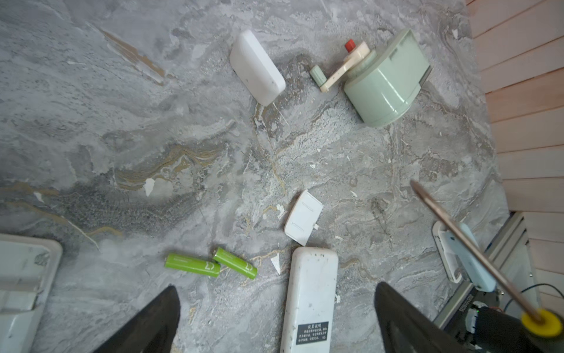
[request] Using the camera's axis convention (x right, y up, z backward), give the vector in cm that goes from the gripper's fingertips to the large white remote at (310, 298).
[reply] (3.5, -5.7, -10.1)
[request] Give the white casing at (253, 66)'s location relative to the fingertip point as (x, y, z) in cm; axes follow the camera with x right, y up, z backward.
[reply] (-1.8, 14.2, -7.3)
